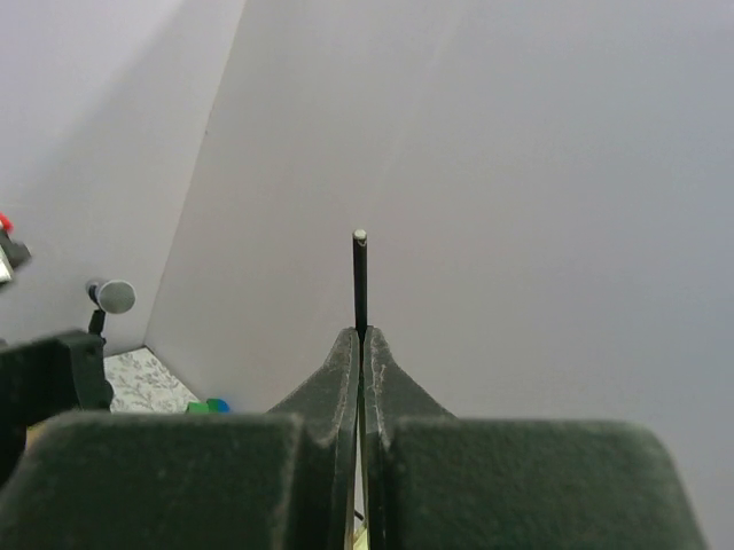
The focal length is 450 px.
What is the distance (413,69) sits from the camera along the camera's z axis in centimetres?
68.1

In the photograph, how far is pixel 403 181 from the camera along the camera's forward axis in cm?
71.0

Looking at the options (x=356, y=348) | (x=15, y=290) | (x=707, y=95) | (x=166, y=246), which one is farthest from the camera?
(x=166, y=246)

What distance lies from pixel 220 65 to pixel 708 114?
768mm

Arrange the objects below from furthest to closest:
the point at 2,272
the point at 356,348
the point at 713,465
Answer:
the point at 713,465 > the point at 2,272 > the point at 356,348

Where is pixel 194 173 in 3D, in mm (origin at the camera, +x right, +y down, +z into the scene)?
(-352, -217, 912)

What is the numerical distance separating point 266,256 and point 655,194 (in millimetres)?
627

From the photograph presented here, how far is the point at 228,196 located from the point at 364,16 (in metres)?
0.40

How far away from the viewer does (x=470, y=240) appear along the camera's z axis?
672 millimetres

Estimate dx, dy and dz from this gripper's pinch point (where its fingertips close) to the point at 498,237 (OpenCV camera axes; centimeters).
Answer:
(19.1, -8.1, 50.5)

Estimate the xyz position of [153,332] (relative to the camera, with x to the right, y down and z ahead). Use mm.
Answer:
(-492, 121, 1028)

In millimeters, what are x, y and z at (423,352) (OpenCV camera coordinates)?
(91, 117, 728)

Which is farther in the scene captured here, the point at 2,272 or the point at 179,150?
the point at 179,150

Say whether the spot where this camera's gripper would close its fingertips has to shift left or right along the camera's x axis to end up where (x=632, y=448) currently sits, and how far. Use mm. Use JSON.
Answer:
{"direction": "right", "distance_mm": 21}

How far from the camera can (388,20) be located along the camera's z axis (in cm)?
68.8

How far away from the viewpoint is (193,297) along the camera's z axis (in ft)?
3.13

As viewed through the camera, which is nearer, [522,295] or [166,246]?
[522,295]

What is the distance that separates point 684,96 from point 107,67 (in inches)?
31.54

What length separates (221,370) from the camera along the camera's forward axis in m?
0.94

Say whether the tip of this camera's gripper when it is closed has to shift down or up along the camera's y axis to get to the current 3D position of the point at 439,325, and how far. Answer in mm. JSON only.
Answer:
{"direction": "down", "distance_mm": 53}

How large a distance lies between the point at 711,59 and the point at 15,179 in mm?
946

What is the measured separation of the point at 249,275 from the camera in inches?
34.48

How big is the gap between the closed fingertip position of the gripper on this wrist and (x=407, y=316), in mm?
590

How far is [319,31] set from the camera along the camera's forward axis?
0.74m

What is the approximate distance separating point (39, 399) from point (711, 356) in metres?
0.68

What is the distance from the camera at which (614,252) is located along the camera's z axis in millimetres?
587

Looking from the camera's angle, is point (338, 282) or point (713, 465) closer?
point (713, 465)
